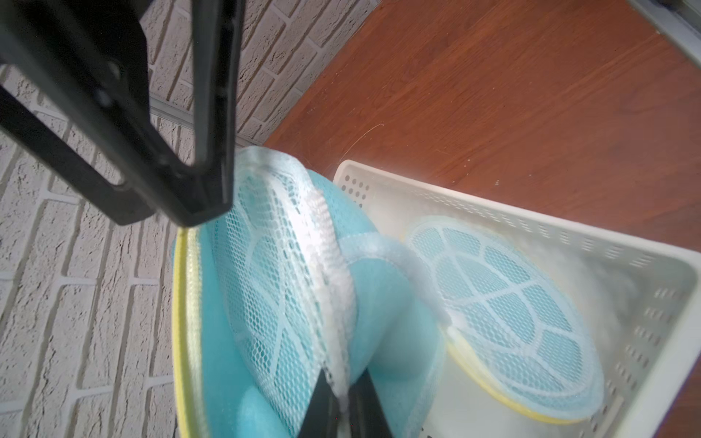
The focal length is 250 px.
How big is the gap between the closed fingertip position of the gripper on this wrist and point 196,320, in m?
0.070

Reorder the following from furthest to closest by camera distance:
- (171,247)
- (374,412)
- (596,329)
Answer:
(171,247), (596,329), (374,412)

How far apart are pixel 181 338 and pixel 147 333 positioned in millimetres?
489

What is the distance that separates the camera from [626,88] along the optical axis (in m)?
0.231

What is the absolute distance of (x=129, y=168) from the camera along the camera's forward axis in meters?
0.069

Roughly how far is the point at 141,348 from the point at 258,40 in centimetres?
62.6

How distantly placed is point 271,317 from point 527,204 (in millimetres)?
287

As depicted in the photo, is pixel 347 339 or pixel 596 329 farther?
pixel 596 329

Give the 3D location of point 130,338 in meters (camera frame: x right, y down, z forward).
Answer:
(-0.391, 0.190, 0.446)

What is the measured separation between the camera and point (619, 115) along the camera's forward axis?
231 mm

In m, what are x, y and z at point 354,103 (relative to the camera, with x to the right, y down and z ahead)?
(0.019, -0.233, 0.499)

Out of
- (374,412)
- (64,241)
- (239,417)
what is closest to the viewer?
(374,412)

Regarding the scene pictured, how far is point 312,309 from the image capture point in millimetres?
82

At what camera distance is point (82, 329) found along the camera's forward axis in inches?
16.01

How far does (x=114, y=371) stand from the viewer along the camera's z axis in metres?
0.419

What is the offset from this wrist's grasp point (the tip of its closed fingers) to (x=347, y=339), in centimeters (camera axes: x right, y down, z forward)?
(0.0, -1.7, -1.7)

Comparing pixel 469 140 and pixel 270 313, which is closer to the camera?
pixel 270 313

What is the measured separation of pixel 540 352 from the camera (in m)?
0.197

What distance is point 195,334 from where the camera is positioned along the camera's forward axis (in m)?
0.109

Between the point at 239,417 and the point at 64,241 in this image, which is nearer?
the point at 239,417

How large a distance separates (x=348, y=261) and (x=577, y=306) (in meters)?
0.258

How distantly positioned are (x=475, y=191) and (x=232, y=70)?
0.303 meters

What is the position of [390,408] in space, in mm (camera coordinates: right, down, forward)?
(18, 68, 98)

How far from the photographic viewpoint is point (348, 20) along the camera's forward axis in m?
0.539

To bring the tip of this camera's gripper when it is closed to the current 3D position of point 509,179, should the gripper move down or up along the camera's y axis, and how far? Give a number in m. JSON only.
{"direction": "up", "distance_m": 0.101}

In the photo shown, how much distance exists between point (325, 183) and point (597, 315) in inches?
10.53

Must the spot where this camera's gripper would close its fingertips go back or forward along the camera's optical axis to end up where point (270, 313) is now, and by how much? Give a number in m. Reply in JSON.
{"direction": "forward", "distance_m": 0.024}
